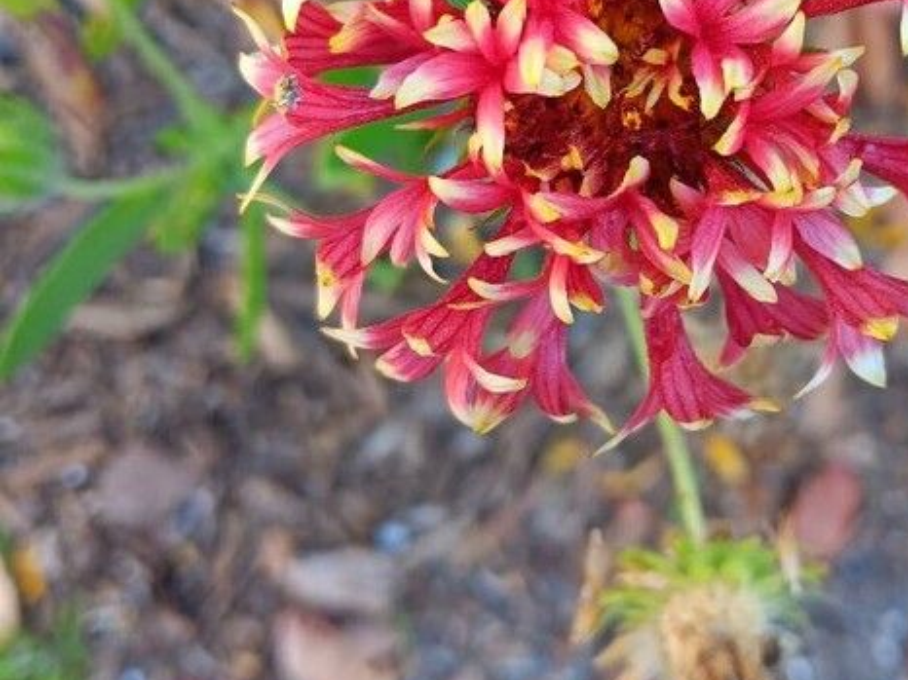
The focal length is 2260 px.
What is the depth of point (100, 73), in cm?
30.1
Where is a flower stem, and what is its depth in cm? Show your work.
Location: (667, 429)
Edge pixels: (622, 287), (702, 540)
Apparent size = sqrt((702 - 622)**2 + (540 - 287)**2) = 265 px
True size ~ 2.6 cm
Depth = focal length * true size / apparent size = 2260 * 2.6 / 265 = 22.2 cm
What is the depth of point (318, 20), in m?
0.192
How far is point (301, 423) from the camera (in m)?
0.300
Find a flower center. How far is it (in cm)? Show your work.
Location: (626, 113)
Edge pixels: (558, 182), (684, 37)
Apparent size = sqrt((684 - 558)**2 + (182 - 37)**2) = 192 px
True size ~ 1.7 cm
Depth = focal length * true size / apparent size = 2260 * 1.7 / 192 = 20.0 cm
